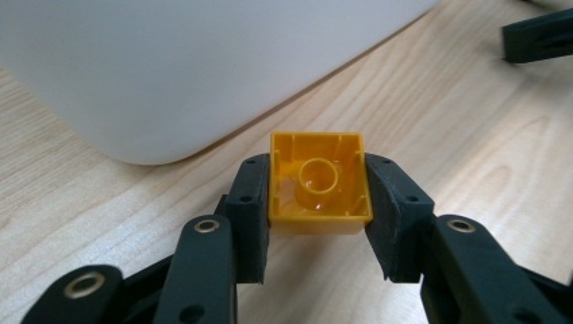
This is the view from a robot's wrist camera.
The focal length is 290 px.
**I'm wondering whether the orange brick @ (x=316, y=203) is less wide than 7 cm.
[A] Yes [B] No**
A

